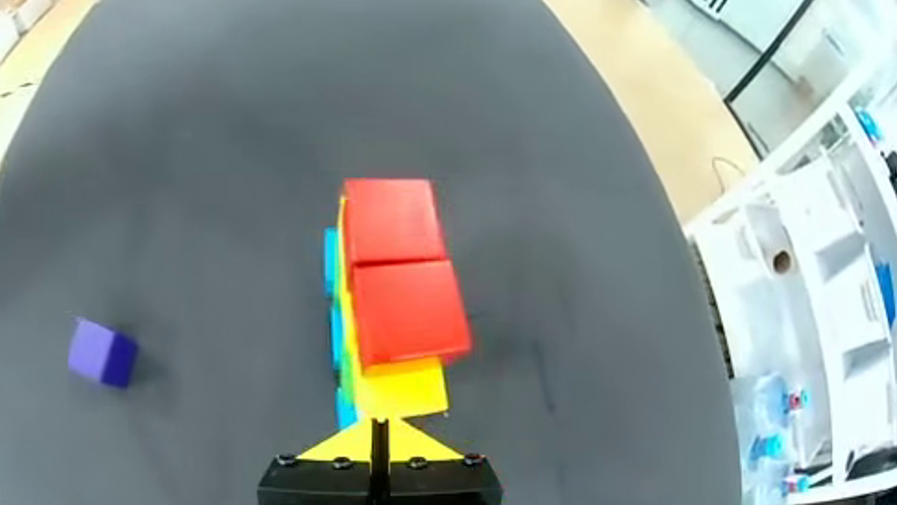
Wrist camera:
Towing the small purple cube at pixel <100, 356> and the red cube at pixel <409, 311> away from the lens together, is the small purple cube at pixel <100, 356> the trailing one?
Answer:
no
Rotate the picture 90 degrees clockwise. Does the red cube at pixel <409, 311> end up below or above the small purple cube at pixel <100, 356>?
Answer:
below
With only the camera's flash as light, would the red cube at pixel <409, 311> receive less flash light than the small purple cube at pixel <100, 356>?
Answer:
no
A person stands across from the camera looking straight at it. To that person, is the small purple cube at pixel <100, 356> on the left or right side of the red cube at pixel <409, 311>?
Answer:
right
